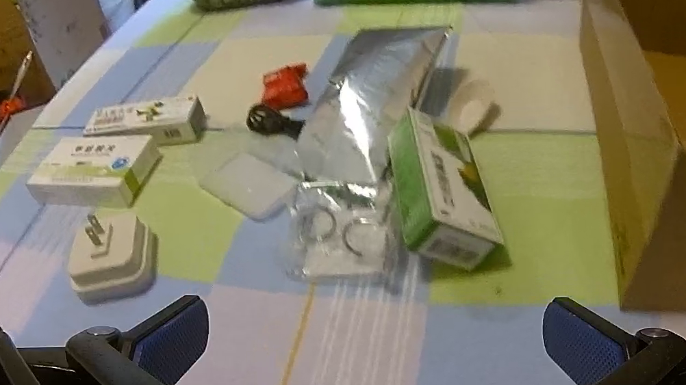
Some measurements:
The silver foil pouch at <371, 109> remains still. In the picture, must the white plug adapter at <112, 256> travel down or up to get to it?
up
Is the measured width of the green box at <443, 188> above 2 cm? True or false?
true
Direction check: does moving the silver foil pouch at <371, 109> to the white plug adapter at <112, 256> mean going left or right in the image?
left
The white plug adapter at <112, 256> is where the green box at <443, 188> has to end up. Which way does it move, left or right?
left
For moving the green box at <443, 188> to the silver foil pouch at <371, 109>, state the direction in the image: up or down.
up
